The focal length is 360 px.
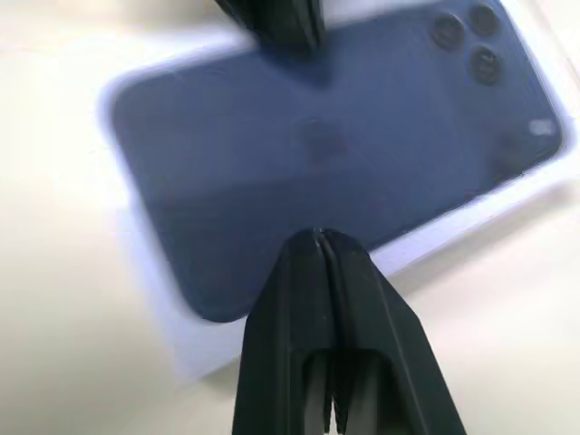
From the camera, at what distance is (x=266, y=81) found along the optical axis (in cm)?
10.8

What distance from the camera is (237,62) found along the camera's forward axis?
4.21 inches

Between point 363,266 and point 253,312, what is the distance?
2.4 cm

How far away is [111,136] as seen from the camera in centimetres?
9.8

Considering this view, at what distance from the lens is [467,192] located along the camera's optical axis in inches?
4.79

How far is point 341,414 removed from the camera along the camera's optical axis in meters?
0.066

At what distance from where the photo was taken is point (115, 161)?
106mm

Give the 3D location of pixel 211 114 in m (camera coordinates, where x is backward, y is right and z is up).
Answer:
(-0.103, -0.021, 0.030)

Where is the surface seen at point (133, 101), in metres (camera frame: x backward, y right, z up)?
(-0.101, -0.043, 0.033)

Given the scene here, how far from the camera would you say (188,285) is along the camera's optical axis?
0.093 metres

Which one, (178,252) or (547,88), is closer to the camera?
(178,252)

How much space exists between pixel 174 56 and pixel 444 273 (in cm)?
12.1

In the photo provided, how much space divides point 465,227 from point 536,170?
1.46 inches

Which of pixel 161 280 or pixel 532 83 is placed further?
pixel 532 83

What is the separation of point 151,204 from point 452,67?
4.47 inches

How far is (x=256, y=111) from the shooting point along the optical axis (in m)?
0.106

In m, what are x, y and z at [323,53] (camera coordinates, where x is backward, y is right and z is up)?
(-0.113, 0.012, 0.052)

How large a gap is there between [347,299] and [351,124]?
66 millimetres

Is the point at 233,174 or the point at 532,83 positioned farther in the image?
the point at 532,83

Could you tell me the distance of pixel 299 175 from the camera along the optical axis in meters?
0.105

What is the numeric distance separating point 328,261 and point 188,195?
0.144 feet
